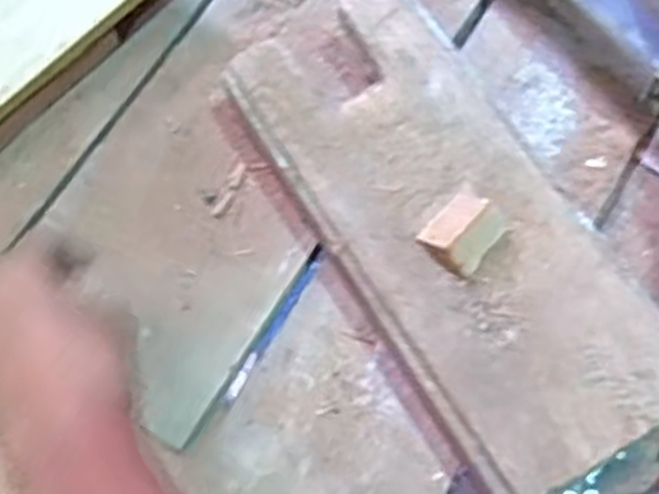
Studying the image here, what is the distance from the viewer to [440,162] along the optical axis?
547 millimetres

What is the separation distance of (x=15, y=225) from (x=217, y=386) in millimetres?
189

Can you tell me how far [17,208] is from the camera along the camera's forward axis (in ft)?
2.031

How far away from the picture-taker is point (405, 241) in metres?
0.528

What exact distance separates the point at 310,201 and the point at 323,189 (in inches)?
0.51

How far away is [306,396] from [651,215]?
0.272 metres

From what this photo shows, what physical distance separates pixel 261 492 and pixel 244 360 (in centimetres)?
8.6

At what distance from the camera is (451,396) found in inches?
19.55

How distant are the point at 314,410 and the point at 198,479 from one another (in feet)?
0.280

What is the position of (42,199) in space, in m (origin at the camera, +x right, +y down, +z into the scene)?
(-0.205, -0.034, 0.620)

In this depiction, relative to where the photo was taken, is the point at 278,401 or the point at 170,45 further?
the point at 170,45

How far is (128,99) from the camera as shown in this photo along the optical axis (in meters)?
0.655

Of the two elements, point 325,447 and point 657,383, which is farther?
point 325,447

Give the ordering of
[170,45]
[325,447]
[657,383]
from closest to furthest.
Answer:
[657,383] < [325,447] < [170,45]

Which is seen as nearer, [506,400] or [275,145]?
[506,400]

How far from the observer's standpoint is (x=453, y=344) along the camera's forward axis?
1.654ft

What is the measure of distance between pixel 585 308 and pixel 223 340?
23.5 cm

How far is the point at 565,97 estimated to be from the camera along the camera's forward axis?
62.8 centimetres

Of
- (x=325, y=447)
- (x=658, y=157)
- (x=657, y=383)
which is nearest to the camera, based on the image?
(x=657, y=383)

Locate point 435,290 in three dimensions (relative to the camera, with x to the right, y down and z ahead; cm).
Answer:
(6.4, 2.7, 51.5)

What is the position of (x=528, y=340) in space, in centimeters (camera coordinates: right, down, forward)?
(11.7, 5.5, 50.1)

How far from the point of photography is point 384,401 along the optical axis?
21.93 inches

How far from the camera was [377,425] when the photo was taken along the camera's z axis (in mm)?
551
